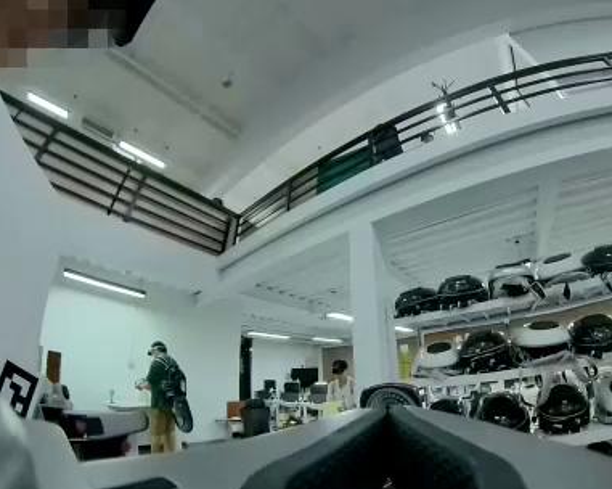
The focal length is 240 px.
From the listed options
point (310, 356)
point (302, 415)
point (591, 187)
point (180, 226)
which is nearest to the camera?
point (591, 187)

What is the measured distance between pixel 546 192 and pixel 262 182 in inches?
191.19

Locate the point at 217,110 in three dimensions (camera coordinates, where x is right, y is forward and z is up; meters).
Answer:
(-1.794, 4.736, 2.578)

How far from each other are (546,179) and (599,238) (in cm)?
215.4

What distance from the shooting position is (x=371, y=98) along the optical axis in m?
3.55

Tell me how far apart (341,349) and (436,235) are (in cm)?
572.8

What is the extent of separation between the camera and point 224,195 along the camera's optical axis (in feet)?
17.68

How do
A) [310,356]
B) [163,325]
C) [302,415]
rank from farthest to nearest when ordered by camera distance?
[310,356], [302,415], [163,325]

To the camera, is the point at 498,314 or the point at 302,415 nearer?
the point at 498,314

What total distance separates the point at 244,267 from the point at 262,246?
0.40 metres

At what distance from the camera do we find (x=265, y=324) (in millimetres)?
6173

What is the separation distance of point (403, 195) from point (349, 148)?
4.494 ft

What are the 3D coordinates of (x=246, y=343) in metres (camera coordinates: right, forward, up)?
(-1.742, 6.577, -2.636)

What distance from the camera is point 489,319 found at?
1.49 m

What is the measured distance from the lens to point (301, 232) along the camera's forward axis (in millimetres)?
2508

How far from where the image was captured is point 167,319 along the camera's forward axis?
4111mm

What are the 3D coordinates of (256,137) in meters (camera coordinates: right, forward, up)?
(-0.991, 4.726, 2.002)

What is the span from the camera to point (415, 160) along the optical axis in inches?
66.66

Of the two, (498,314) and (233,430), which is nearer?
(498,314)

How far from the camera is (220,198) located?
5.50 m

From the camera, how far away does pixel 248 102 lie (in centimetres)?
450.5

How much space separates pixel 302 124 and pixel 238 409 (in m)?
5.02

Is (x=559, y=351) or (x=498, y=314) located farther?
(x=498, y=314)
